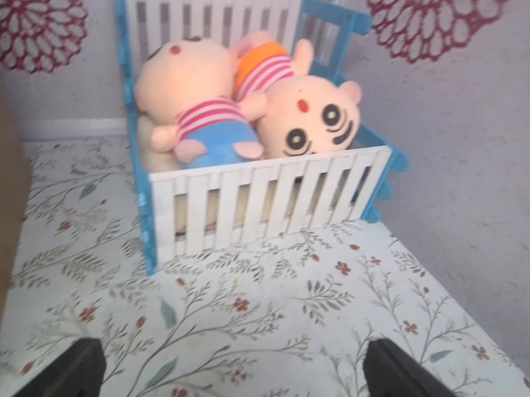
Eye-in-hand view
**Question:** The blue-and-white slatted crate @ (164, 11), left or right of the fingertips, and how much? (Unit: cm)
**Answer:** left 10.0

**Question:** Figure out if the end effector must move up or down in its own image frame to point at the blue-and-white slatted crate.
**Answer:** up

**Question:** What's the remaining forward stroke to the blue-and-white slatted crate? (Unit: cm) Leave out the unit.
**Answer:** 40.5

